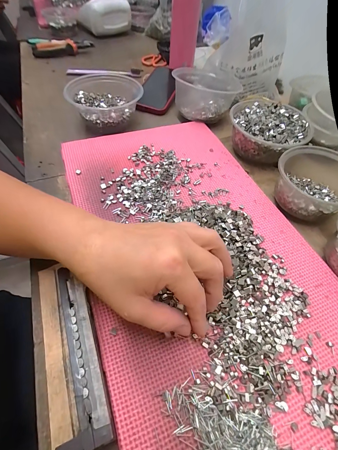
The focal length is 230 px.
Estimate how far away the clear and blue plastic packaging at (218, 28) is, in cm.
68.2
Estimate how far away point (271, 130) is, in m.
0.371
